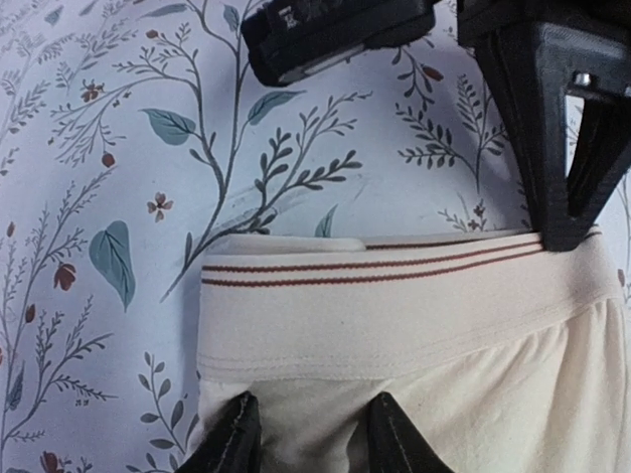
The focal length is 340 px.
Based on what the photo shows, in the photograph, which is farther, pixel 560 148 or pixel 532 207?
pixel 532 207

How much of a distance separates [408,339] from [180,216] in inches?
3.47

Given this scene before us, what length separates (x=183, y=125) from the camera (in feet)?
0.434

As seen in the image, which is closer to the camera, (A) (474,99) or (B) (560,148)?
(B) (560,148)

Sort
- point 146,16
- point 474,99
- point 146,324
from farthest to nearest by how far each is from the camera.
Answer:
1. point 146,16
2. point 474,99
3. point 146,324

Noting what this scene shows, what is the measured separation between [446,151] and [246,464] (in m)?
0.130

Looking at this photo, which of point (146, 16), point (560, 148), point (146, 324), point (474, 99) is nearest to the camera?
point (560, 148)

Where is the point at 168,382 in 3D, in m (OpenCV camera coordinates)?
(-0.049, 0.049, 0.100)

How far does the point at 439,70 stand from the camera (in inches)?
5.71

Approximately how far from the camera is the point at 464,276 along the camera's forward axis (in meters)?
0.100

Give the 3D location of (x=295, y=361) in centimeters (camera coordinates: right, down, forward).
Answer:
(-0.5, 3.4, 8.9)

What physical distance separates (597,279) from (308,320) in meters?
0.108

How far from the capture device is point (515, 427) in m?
0.088

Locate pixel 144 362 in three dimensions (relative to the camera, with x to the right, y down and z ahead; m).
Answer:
(-0.058, 0.043, 0.102)

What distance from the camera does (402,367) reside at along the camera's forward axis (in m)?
0.090

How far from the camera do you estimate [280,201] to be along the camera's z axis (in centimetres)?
12.1

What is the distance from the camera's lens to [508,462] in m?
0.084

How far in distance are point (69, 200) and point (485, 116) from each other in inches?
7.39

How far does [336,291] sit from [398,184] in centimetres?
5.1

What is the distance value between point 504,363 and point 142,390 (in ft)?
0.394

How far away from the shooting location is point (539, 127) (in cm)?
8.2

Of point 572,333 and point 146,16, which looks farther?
point 146,16

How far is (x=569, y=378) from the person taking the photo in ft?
0.298
